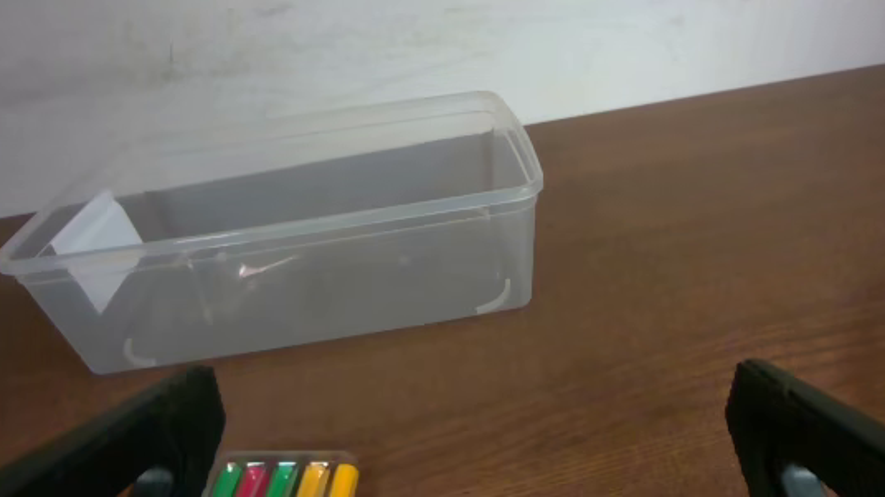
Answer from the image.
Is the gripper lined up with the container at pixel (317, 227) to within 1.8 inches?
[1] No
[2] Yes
1
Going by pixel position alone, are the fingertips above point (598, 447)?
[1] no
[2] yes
2
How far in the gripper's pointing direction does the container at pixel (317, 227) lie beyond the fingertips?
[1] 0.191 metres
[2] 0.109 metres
1
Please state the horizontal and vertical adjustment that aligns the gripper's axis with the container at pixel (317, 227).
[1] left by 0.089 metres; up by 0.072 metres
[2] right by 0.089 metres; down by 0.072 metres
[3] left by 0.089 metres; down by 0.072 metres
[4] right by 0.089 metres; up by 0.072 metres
3
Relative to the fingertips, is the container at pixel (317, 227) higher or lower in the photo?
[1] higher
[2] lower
1
